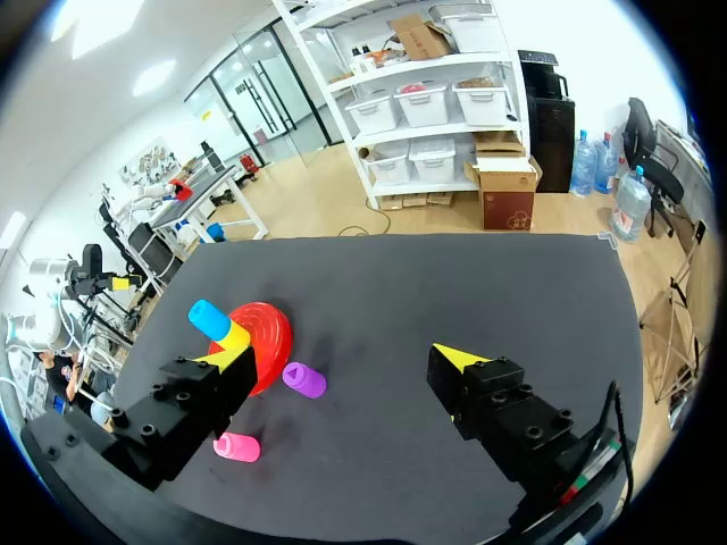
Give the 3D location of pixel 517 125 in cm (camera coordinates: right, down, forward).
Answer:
(95.3, -80.1, 94.6)

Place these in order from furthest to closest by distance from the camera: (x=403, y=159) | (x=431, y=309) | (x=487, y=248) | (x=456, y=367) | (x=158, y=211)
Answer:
(x=158, y=211), (x=403, y=159), (x=487, y=248), (x=431, y=309), (x=456, y=367)

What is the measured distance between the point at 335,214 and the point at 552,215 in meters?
1.723

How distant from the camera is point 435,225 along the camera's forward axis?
1513 millimetres

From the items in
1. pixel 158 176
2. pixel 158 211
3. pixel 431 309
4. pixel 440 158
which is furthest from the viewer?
pixel 158 176

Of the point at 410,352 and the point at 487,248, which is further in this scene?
the point at 487,248

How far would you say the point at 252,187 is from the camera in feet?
11.561

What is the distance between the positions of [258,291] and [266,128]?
4417mm

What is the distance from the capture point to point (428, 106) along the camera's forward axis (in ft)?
3.684

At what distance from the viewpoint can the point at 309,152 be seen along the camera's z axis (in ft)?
11.874

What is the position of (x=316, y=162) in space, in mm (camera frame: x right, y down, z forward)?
(-473, -1431, 3117)

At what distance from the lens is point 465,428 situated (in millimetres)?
64

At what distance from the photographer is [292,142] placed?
375.8 cm

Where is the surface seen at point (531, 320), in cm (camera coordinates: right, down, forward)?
(22.5, 6.9, 23.2)

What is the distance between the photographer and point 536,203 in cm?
126.9

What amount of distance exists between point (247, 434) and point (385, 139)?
5.102 ft

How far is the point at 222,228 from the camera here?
2.569 metres

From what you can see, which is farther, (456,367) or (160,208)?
(160,208)

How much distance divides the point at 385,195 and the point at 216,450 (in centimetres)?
191.1

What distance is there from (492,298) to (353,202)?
187.3cm

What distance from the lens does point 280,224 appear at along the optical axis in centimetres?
230.5

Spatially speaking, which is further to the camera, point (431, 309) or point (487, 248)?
point (487, 248)

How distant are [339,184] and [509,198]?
1.714 metres
